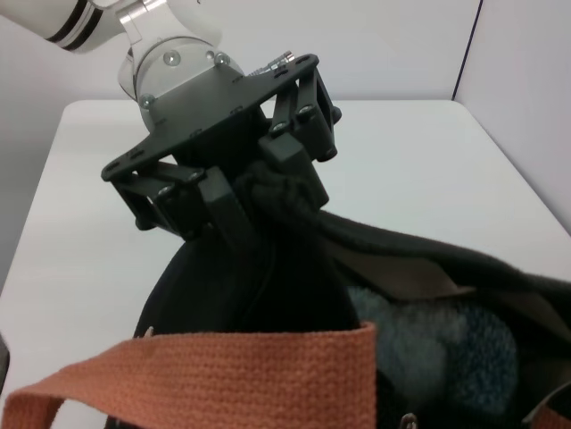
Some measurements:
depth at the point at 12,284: 19.5 in
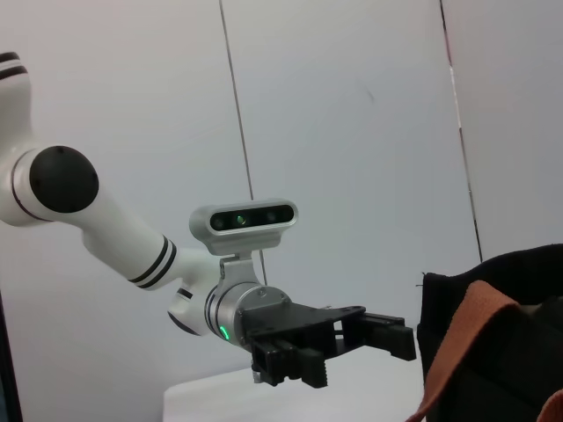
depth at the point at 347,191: 36.0 in
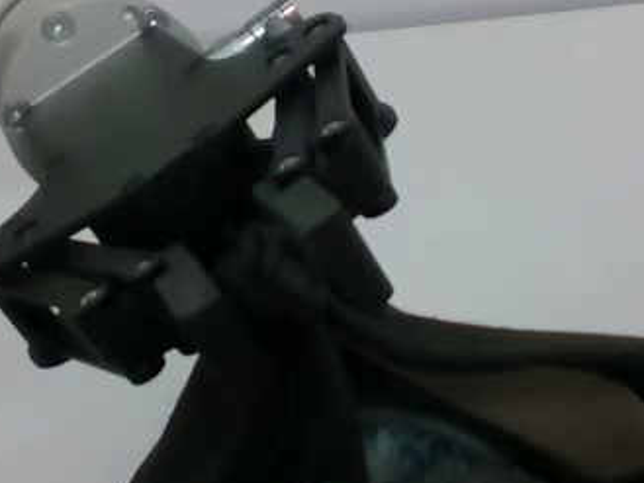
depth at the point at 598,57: 32.1 in
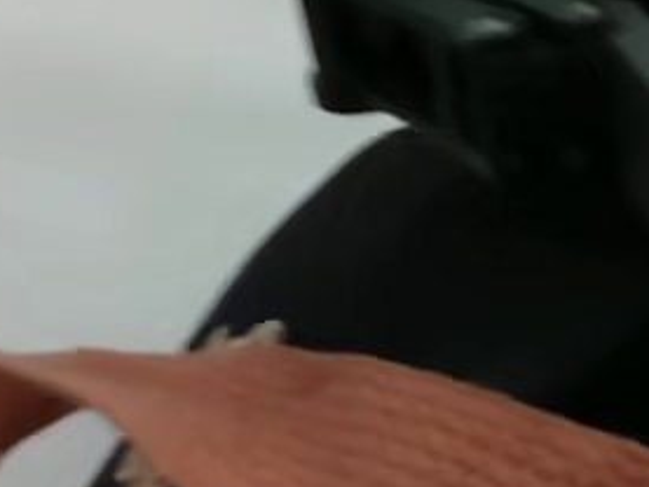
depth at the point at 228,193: 21.4 in
